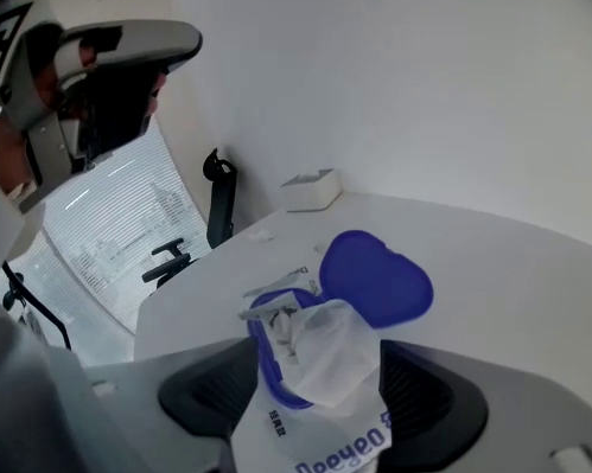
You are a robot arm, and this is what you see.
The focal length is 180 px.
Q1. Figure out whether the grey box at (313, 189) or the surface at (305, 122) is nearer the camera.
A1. The grey box at (313, 189)

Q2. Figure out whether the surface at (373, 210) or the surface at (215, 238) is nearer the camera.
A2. The surface at (373, 210)

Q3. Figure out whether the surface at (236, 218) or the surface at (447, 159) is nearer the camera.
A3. The surface at (447, 159)

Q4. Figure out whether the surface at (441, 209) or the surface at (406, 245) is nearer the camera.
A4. The surface at (406, 245)

